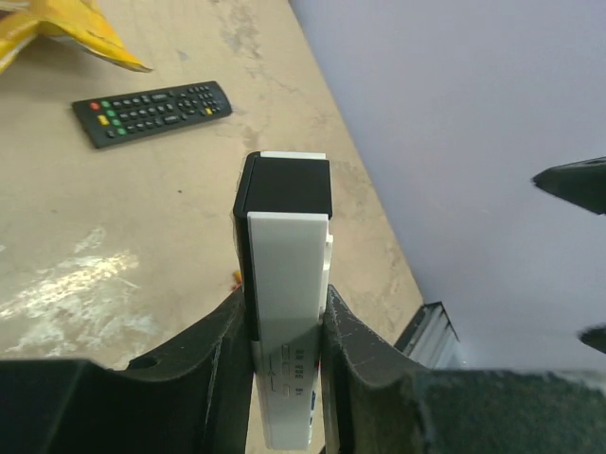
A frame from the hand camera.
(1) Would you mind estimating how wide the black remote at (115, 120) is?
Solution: 4.9 cm
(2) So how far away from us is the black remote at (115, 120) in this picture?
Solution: 35.9 cm
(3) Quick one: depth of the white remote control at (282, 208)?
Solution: 8.5 cm
